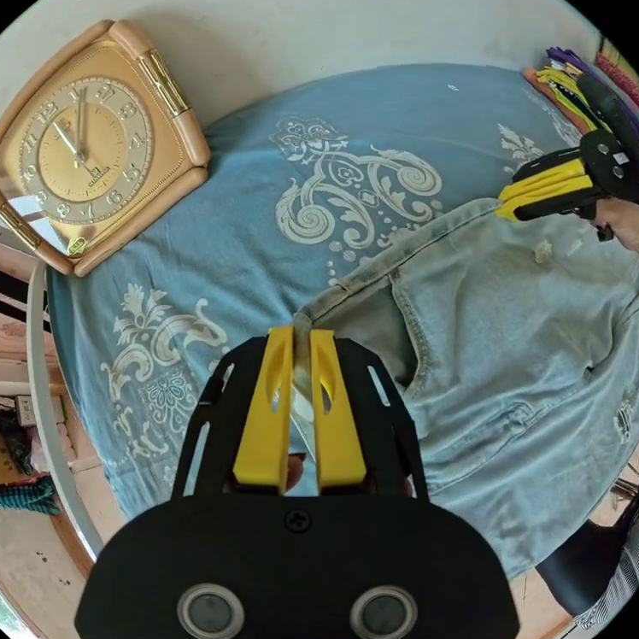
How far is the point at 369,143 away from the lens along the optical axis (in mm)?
363

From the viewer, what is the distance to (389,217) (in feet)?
1.10

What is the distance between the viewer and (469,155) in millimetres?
342

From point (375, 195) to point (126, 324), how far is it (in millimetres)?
480

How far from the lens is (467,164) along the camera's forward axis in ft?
1.11

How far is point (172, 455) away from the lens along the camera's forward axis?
0.30m

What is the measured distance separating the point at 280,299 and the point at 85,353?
434mm

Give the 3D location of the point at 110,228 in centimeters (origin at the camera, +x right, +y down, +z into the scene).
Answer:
(-43.0, -20.4, 36.6)

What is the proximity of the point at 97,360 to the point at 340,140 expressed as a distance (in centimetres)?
62.0

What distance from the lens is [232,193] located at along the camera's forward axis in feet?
1.23

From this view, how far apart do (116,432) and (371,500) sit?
0.49 meters

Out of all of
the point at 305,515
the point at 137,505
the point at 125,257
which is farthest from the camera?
the point at 125,257

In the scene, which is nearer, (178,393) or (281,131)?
(178,393)

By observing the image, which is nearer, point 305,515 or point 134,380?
point 305,515

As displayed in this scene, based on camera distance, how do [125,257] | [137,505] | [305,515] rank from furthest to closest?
[125,257] → [137,505] → [305,515]

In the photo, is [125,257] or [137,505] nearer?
[137,505]

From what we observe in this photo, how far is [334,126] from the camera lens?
378mm

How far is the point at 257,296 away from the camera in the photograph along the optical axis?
13.08 inches

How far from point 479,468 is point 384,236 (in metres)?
0.34

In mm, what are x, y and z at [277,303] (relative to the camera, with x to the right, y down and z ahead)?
(-58, -22, 327)

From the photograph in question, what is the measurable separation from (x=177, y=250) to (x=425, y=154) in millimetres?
467

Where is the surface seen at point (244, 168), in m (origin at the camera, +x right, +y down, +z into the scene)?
(-0.130, -0.278, 0.381)

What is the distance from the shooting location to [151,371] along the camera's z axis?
0.33 meters
